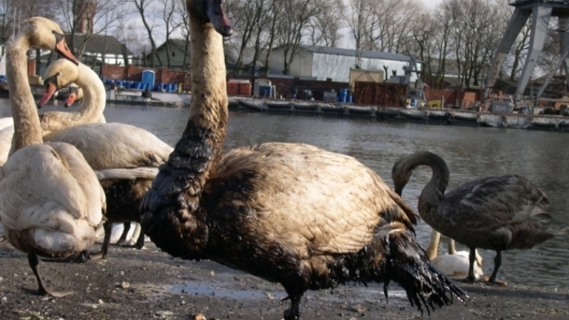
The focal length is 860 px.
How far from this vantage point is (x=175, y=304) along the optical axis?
6172 mm

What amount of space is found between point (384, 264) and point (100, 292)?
2274 millimetres

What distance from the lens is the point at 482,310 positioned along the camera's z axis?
6.91 m

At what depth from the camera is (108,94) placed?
5453cm

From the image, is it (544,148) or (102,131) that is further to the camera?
(544,148)

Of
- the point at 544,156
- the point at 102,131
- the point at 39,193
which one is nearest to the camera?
the point at 39,193

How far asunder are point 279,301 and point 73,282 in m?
1.60

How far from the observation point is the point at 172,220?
462 cm

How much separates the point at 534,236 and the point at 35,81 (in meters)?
46.5

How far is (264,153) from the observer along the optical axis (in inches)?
204

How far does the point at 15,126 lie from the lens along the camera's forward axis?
733 cm

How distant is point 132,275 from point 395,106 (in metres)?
55.2

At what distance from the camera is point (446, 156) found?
94.2ft

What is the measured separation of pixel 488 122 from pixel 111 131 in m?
47.6

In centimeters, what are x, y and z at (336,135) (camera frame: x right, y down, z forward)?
(213, -100, 3538)

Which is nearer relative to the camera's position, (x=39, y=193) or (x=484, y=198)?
(x=39, y=193)

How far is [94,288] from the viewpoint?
6.51 meters

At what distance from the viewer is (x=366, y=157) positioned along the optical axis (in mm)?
25109

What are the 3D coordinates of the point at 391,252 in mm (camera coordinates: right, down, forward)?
(658, 565, 5305)

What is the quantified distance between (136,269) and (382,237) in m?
2.80

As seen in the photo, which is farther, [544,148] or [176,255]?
[544,148]

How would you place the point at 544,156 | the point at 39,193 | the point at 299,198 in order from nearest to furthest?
the point at 299,198 < the point at 39,193 < the point at 544,156

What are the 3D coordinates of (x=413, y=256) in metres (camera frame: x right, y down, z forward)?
(0.80, 0.60, 5.36)
